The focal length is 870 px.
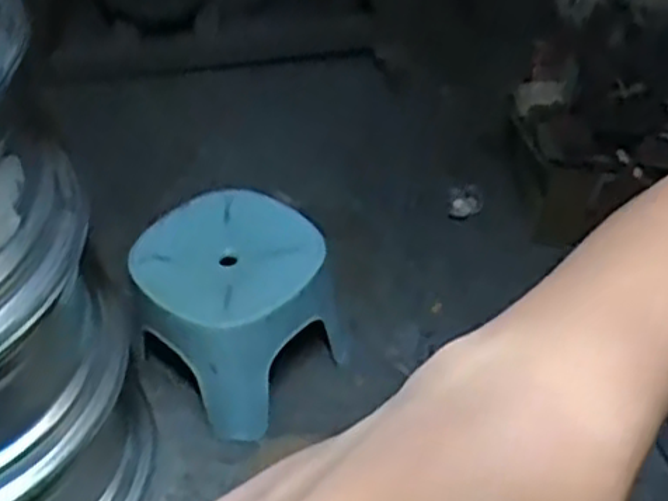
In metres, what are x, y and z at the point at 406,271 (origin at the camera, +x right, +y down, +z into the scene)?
(0.104, 0.030, 1.249)

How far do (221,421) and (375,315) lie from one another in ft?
0.948

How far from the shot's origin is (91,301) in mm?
933

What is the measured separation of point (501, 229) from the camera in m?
1.262

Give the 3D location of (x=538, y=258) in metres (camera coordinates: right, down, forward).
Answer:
(0.288, 0.012, 1.231)

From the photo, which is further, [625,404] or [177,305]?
[177,305]

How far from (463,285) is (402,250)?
0.103 meters

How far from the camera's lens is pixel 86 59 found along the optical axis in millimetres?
1419

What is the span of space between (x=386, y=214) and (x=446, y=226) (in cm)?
9.3

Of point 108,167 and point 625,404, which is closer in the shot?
point 625,404

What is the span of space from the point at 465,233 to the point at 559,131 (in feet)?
0.724

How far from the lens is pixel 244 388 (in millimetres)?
1025

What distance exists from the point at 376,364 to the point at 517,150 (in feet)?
1.189

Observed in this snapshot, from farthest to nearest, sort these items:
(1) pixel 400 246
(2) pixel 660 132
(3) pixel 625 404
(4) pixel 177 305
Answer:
(1) pixel 400 246, (2) pixel 660 132, (4) pixel 177 305, (3) pixel 625 404

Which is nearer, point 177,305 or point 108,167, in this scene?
point 177,305

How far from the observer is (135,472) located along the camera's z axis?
102.3cm

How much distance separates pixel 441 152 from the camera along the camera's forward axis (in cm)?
126.0

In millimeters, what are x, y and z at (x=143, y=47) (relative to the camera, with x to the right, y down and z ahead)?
(-305, -326, 1390)

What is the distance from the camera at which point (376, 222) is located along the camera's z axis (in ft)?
4.242

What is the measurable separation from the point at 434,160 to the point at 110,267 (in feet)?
1.604

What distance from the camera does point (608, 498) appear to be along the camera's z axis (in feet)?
0.593

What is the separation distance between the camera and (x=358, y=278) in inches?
49.32

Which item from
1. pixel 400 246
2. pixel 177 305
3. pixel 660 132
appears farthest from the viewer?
pixel 400 246
